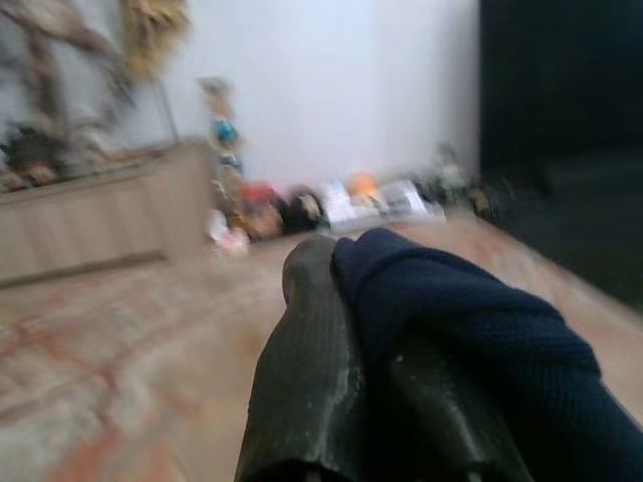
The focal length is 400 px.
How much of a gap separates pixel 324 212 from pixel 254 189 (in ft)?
0.733

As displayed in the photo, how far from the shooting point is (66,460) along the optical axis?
284mm

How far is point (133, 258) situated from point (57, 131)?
45.6cm

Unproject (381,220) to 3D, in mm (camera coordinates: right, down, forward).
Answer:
(159, -62, 1084)

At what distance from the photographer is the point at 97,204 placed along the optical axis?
778 millimetres

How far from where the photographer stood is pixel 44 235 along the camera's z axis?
2.601 ft

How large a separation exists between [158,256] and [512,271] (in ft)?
2.137

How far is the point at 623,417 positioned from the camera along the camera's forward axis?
6.3 cm

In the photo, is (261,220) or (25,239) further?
(261,220)

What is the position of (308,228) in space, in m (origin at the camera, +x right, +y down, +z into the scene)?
(-0.038, -0.044, 1.187)

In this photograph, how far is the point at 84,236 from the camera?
31.31 inches

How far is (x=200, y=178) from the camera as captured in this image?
1.014 m

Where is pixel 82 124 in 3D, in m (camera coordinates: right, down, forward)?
(-0.571, -0.286, 0.954)

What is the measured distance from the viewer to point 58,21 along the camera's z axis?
0.969 metres

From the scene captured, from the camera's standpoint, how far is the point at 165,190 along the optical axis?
2.628 feet

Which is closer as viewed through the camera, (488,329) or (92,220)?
(488,329)

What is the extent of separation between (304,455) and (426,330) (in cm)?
3.1

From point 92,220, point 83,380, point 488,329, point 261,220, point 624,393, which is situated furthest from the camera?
point 261,220

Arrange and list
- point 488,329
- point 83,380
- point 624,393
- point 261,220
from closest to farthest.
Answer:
point 488,329, point 624,393, point 83,380, point 261,220

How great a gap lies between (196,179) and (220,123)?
0.320 meters

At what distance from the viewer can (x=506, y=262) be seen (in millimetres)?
493

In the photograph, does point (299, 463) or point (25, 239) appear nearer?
point (299, 463)

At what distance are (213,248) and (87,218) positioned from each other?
0.928 feet
